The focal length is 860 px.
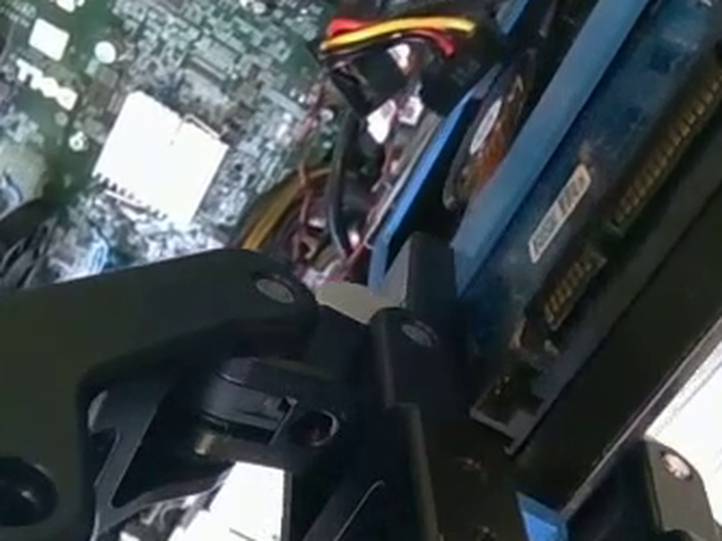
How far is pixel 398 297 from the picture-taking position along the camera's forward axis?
0.131 meters

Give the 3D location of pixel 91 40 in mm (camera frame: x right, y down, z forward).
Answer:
(-108, -93, 373)

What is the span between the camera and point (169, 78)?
0.373 meters

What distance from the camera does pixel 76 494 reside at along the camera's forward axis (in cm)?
7.0

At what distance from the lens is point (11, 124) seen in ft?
1.287

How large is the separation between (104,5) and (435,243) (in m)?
0.264

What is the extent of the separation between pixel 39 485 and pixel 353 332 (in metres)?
0.050

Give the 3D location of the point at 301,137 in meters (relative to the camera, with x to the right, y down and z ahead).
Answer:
(-0.024, -0.055, 0.374)

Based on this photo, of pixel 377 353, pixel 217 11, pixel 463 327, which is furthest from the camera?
pixel 217 11

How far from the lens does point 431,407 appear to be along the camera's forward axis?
96 mm

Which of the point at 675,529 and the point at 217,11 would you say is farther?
the point at 217,11

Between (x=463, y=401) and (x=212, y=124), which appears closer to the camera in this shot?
(x=463, y=401)

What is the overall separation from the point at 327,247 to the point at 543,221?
0.198 metres

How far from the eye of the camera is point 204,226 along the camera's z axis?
0.396 meters

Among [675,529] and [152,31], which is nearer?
[675,529]

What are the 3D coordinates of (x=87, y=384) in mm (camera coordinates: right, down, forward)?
(-25, 11, 82)

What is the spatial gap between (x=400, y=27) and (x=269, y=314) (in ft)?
0.387

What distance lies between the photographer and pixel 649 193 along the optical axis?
103 mm

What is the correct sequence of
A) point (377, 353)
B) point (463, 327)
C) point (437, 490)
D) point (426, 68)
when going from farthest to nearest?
1. point (426, 68)
2. point (463, 327)
3. point (377, 353)
4. point (437, 490)

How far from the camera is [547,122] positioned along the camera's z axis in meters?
0.138

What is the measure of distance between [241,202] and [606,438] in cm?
29.7

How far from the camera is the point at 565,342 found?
110 millimetres
